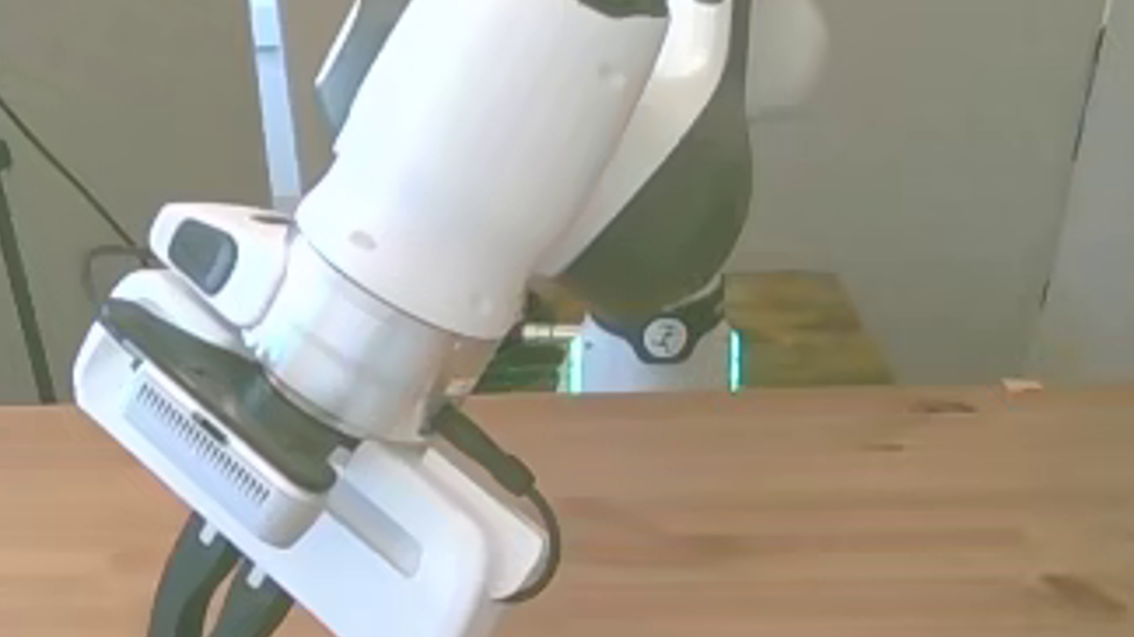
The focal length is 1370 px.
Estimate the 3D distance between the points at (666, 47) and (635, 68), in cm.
16.7
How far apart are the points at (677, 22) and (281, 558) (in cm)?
28.8
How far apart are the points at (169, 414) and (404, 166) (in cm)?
15.1
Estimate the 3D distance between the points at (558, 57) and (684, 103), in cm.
13.1
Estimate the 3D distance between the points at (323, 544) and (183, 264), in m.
0.11
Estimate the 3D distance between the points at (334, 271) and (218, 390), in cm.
8.9
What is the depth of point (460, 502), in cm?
48.0
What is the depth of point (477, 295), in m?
0.46
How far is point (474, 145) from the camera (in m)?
0.43
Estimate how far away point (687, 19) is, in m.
0.59
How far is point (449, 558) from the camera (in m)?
0.48
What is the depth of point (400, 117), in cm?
43.9
